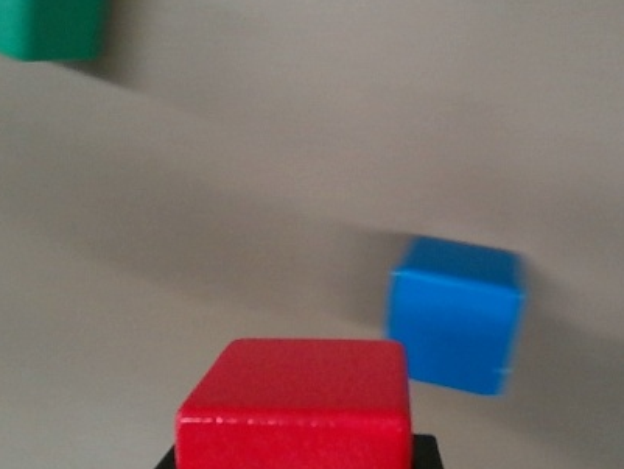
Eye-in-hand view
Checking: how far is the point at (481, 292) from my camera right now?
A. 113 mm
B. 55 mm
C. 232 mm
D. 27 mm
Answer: C. 232 mm
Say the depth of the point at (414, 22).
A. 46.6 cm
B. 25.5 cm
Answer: B. 25.5 cm
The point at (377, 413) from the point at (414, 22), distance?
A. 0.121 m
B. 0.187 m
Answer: B. 0.187 m
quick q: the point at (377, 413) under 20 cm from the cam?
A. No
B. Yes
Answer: B. Yes
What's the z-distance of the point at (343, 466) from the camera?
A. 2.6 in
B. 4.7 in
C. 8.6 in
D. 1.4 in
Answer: B. 4.7 in
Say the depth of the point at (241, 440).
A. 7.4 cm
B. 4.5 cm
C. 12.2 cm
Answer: C. 12.2 cm
